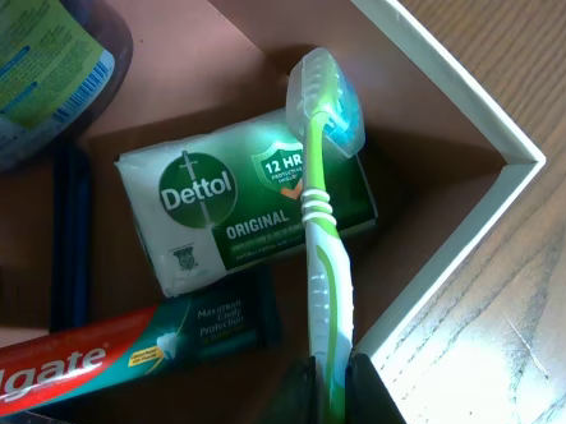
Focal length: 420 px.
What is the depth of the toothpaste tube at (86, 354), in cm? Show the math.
True size ≈ 2.1 cm
Edges: (79, 328), (96, 388)
Apparent size = √((96 - 79)² + (388 - 328)²) = 62 px
Distance = focal length × true size / apparent size = 420 × 2.1 / 62 = 14.2 cm
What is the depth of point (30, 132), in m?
0.144
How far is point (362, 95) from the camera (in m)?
0.150
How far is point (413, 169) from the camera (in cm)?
17.3
